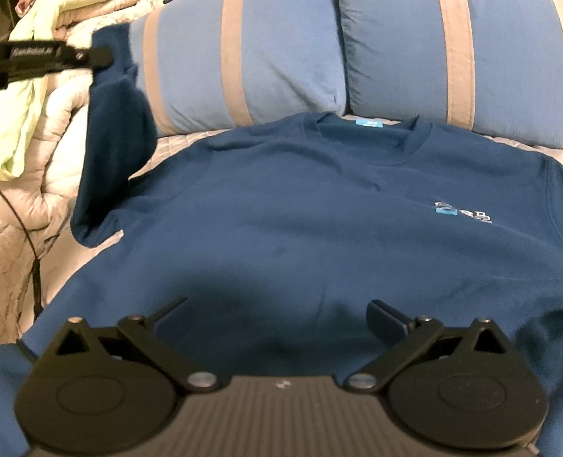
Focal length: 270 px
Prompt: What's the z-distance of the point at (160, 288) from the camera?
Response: 22.6 centimeters

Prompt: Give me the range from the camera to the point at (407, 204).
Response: 22.9 centimeters

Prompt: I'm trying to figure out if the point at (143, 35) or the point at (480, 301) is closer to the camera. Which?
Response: the point at (480, 301)

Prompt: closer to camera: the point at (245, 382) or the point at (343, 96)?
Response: the point at (245, 382)

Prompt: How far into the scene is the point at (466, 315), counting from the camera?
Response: 14.3 centimeters

